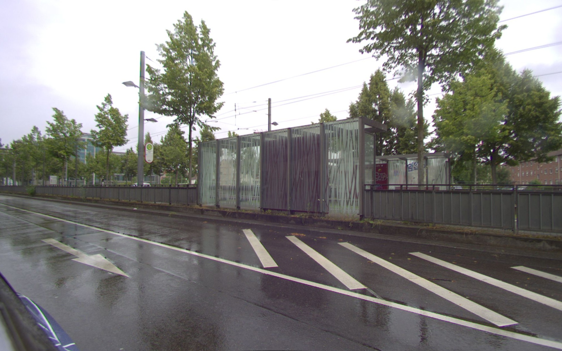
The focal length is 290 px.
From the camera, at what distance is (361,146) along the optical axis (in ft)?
24.9

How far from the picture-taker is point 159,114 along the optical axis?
512 inches

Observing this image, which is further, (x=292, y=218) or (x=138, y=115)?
(x=138, y=115)

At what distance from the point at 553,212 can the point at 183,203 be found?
1187 centimetres

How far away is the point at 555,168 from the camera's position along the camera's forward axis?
73.9m

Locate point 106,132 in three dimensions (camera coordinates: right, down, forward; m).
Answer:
(-10.78, -2.57, 18.48)

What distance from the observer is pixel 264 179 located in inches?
391

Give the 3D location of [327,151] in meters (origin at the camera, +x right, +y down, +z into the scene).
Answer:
(1.48, -0.65, 8.40)

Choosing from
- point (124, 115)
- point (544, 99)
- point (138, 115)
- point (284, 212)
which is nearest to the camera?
point (284, 212)

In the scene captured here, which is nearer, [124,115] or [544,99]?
[124,115]

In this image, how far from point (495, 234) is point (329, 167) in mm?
4059

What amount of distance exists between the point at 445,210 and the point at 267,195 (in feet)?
17.5

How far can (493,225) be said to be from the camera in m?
5.81

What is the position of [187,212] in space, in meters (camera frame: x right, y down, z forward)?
(-3.77, 1.57, 12.40)

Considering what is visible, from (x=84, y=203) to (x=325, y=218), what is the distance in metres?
19.1

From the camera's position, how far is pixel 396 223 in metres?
7.14

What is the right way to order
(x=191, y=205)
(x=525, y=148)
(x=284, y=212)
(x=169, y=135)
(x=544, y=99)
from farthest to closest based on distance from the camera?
(x=169, y=135) → (x=525, y=148) → (x=544, y=99) → (x=191, y=205) → (x=284, y=212)

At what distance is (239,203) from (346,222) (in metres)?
4.24

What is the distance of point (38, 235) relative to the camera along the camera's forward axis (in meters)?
8.36

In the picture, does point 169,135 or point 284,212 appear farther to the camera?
point 169,135

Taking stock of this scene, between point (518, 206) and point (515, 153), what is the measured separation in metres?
24.8

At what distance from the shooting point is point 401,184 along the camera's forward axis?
6949mm

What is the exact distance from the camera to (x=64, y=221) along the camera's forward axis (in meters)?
11.3
